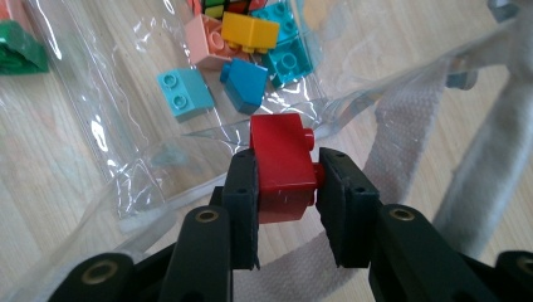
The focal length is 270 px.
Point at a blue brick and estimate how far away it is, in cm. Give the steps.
Position in the image: (182, 84)
Endpoints: (167, 100), (203, 82)
Span in pixels = √((203 - 167)² + (100 - 82)²) = 40 px
Actual span ≈ 3.1 cm
Distance from the camera = focal length · actual span / span in pixels = 270 · 3.1 / 40 = 20.9 cm
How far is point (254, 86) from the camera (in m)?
0.208
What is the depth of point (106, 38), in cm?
21.0
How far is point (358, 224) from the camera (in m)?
0.074
